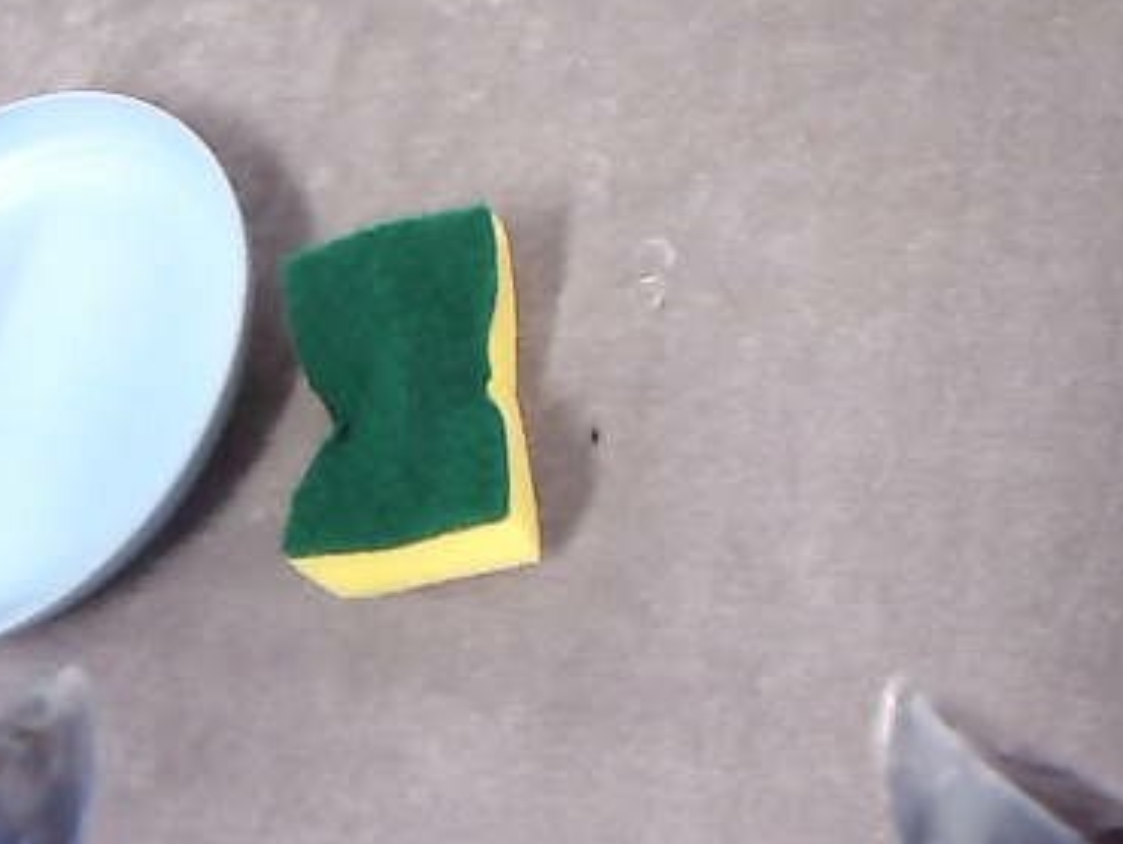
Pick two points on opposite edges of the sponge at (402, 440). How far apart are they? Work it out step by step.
Actual size ≈ 10.3 cm
Opposite edges: (380, 226), (417, 585)
Apparent size = sqrt((417 - 380)^2 + (585 - 226)^2) = 361 px
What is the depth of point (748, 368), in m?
0.37
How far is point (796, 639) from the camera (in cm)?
33.5
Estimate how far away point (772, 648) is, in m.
0.34
